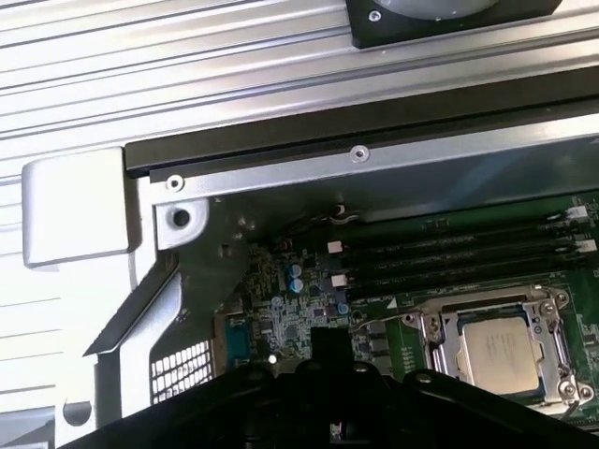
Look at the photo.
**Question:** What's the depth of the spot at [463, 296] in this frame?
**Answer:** Roughly 230 millimeters

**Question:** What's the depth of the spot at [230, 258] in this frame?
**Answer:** Roughly 166 millimeters

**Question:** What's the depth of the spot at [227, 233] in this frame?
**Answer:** Roughly 164 millimeters

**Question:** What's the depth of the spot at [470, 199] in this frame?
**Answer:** Roughly 216 millimeters

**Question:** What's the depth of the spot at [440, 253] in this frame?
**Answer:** Roughly 235 millimeters

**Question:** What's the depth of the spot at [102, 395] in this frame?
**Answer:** Roughly 109 millimeters

